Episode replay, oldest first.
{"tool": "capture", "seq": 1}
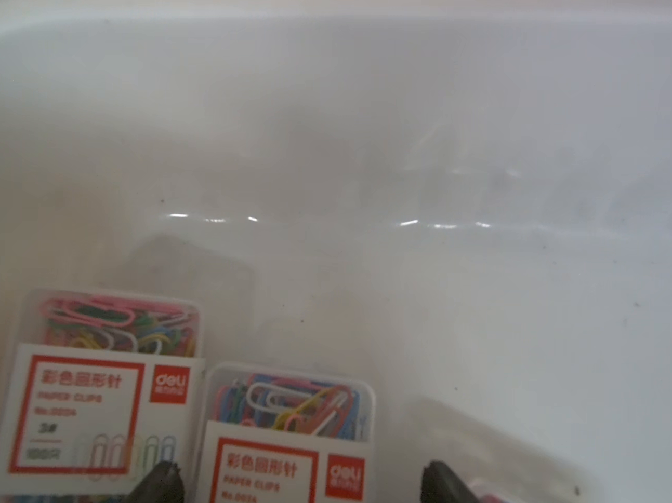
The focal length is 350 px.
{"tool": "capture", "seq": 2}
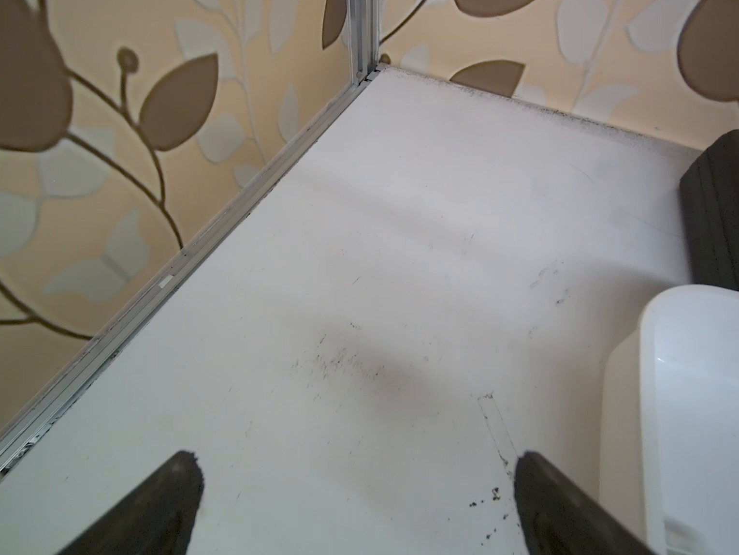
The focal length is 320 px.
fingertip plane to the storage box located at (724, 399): 11.4 cm
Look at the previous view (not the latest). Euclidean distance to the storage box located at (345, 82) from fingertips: 9.8 cm
